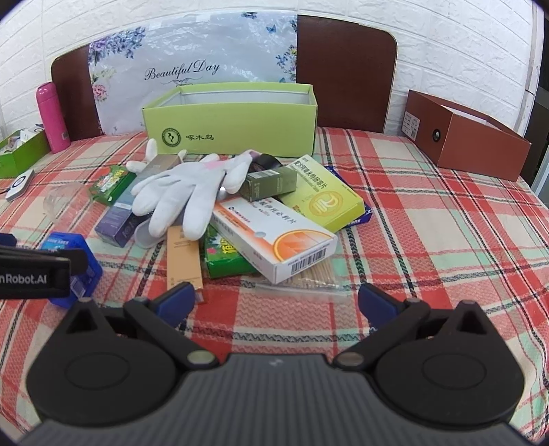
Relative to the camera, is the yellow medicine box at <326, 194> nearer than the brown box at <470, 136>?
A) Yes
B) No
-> A)
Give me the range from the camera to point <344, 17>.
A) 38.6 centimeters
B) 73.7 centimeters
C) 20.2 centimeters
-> A)
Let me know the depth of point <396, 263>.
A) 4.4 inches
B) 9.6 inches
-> B)
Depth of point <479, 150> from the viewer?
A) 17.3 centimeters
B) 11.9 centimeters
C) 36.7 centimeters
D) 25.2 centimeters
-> C)
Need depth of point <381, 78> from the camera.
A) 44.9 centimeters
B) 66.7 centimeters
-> A)
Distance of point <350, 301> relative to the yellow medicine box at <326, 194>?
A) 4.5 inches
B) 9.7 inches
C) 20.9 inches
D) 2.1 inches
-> A)
